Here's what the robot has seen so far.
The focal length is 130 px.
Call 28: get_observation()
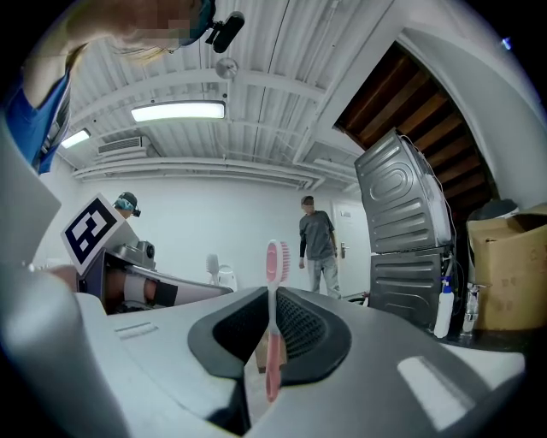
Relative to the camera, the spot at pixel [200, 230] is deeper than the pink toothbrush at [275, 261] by 1.90m.
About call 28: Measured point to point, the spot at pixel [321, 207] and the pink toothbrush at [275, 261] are 2.70m apart.
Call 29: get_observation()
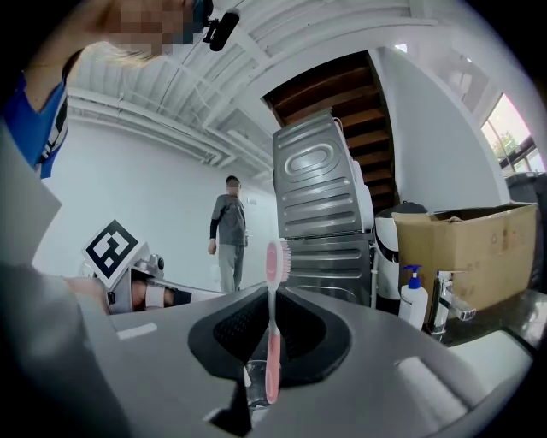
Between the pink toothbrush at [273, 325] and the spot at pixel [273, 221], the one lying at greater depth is the spot at pixel [273, 221].
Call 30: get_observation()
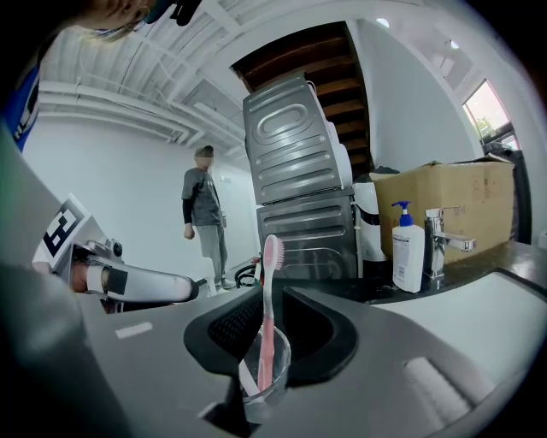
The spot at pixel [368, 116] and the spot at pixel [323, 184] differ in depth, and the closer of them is the spot at pixel [323, 184].
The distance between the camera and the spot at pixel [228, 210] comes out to 2.45m.
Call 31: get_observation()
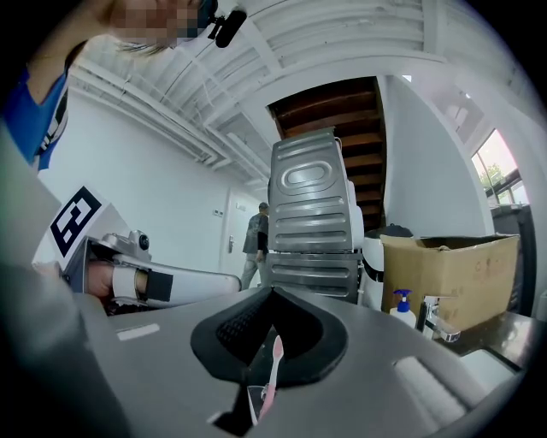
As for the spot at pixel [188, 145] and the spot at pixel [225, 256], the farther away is the spot at pixel [225, 256].
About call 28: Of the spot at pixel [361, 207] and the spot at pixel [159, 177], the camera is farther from the spot at pixel [361, 207].
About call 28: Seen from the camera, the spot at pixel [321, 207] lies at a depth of 2.59m.
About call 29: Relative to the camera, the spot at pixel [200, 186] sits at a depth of 1.85m.
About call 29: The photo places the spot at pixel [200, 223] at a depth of 1.80m.
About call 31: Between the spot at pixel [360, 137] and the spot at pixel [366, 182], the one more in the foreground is the spot at pixel [360, 137].
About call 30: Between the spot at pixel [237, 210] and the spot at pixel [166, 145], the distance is 1.74m.
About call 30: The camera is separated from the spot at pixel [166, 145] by 1.41m.
